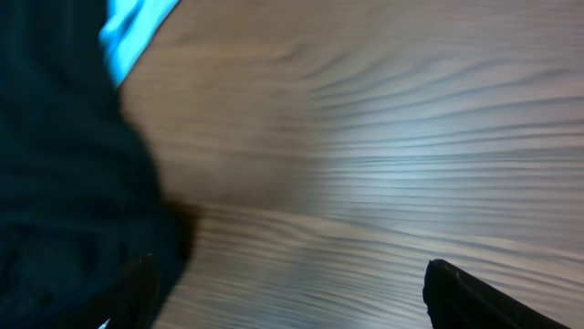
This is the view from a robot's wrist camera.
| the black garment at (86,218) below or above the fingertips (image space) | above |
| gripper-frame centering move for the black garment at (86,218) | left 0.153 meters and down 0.059 meters |
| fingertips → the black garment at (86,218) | 0.195 meters |
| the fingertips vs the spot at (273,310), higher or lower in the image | higher |
